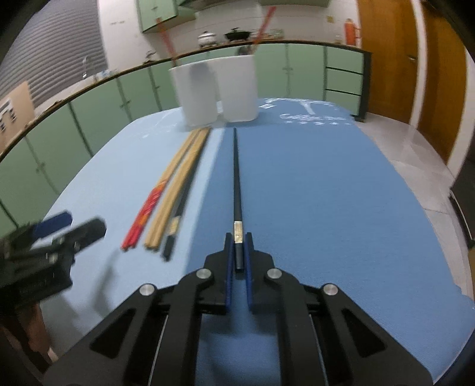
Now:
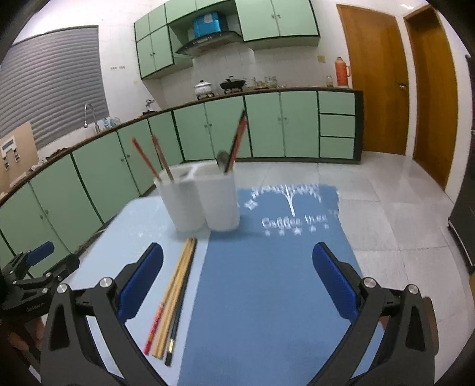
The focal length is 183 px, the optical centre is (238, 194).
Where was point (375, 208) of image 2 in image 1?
hidden
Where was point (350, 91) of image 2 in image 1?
[359, 51]
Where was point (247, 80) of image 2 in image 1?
[252, 31]
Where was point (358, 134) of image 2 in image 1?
[365, 93]
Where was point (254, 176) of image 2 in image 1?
hidden
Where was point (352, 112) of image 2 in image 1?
[360, 70]
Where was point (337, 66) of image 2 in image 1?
[346, 27]
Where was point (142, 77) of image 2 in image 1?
[143, 31]
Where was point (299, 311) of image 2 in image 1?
[342, 180]
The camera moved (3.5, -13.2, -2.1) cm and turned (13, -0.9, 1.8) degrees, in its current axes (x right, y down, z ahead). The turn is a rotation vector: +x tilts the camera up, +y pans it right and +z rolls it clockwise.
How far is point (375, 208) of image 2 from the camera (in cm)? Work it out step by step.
Match in image 1: hidden, so can't triangulate
Depth: about 102.1 cm
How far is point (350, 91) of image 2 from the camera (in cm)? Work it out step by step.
Match in image 1: (359, 51)
Lens distortion: too large to triangulate
Depth: about 125.1 cm
